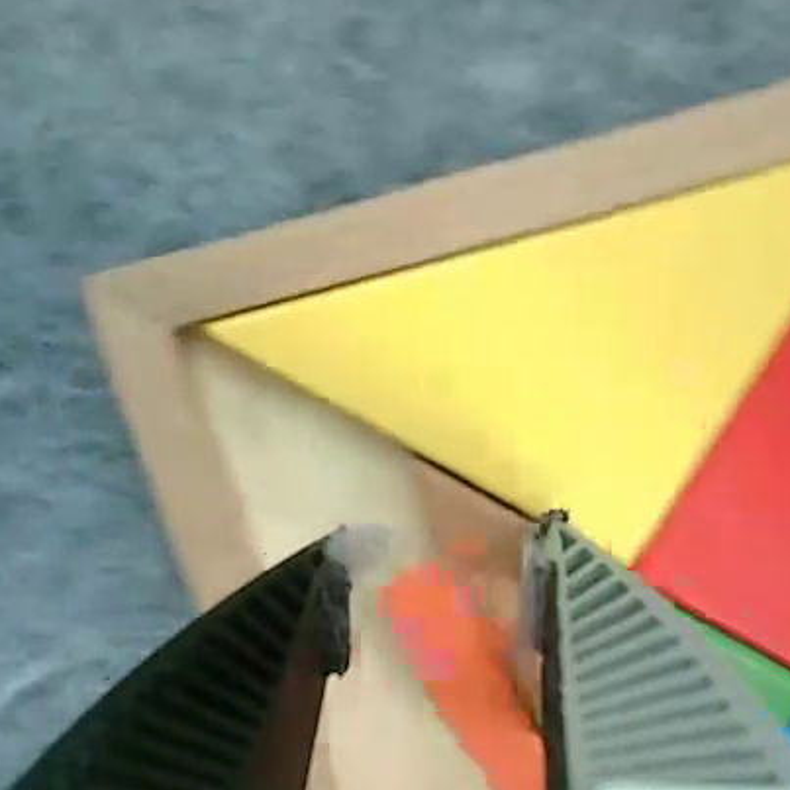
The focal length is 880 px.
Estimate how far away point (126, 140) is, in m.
0.122
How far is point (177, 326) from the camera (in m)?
0.121
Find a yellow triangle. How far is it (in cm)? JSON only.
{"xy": [569, 369], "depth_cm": 12.1}
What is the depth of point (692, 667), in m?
0.095
